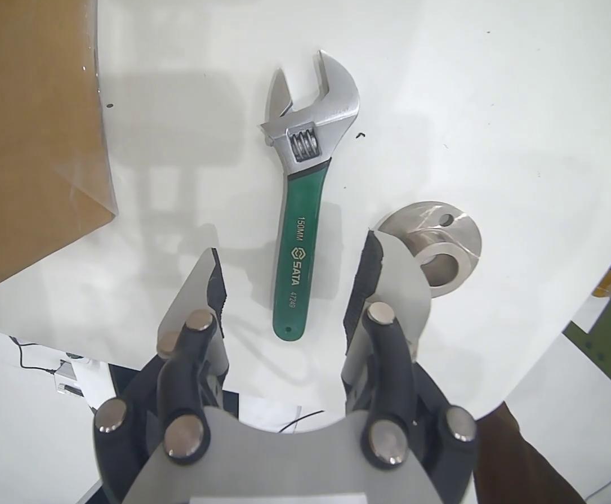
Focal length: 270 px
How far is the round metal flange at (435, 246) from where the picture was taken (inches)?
I'd say 5.0 inches.
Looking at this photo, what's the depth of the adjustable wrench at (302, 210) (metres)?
Depth: 0.139 metres.
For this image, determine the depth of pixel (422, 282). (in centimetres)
It's about 9.9 centimetres away.
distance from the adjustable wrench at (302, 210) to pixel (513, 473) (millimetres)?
About 621 millimetres.
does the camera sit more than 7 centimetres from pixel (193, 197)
Yes.
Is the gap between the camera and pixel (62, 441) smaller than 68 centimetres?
No.
